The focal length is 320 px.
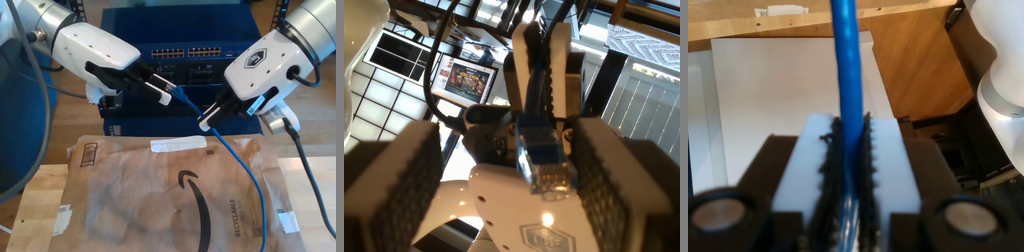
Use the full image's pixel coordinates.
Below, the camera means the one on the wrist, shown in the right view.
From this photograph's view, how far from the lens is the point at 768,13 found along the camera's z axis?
54.3cm

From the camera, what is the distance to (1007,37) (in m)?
0.45

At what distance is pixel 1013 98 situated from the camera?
47.9cm

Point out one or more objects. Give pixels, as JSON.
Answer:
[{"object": "cable", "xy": [848, 63]}]

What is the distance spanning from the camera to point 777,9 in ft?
1.75

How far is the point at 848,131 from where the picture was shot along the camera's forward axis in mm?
104

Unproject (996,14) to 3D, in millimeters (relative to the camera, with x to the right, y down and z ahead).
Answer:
(195, -159, 461)

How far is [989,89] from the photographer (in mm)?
514

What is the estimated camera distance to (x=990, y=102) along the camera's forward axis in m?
0.52

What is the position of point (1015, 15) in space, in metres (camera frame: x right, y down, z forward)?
(0.212, -0.149, 0.439)

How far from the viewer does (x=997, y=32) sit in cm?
46.8

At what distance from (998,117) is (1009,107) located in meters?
0.04
